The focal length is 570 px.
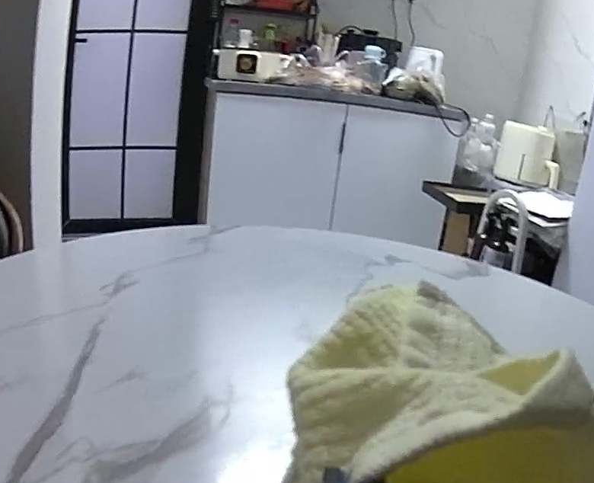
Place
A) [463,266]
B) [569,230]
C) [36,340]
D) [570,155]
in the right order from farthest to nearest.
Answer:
[570,155] → [569,230] → [463,266] → [36,340]

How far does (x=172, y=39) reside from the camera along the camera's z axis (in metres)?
2.393

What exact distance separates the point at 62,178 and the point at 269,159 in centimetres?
104.9

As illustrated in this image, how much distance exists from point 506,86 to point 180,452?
2.877m

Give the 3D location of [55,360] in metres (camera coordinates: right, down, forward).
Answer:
(-0.126, 0.057, 0.268)

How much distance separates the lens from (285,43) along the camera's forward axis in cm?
235.1

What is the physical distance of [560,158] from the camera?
220.4cm

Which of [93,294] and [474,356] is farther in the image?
[93,294]

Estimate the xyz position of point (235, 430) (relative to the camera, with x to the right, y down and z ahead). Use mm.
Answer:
(-27, 78, 226)

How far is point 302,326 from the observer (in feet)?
1.095

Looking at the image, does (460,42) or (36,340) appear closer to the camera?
(36,340)

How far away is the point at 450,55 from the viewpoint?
260.4 cm

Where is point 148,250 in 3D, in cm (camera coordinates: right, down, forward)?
(-11.9, 0.4, 44.1)

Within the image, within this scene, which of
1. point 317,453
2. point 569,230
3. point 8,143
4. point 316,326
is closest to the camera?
point 317,453

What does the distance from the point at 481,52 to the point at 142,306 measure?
8.851ft

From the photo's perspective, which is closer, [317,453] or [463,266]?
[317,453]

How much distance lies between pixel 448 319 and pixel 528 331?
5.66 inches

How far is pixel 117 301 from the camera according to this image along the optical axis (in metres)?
0.342

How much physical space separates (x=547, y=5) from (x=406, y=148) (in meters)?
1.257

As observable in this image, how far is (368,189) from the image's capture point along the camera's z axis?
2215mm

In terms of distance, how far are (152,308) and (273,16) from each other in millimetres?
2232

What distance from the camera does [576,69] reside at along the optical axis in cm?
232.2

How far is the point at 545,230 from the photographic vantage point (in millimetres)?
1300
